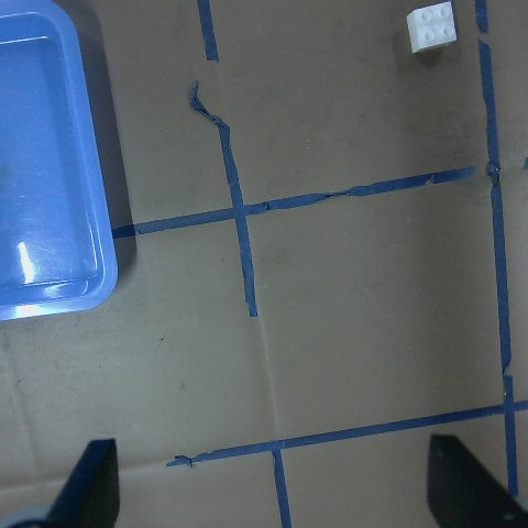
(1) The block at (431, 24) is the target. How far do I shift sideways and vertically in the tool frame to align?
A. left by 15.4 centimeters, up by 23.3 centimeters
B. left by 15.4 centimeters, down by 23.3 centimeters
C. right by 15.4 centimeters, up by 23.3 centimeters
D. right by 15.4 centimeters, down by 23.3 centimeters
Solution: C.
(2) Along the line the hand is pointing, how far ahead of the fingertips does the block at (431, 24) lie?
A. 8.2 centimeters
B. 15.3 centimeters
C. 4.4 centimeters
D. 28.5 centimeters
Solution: D.
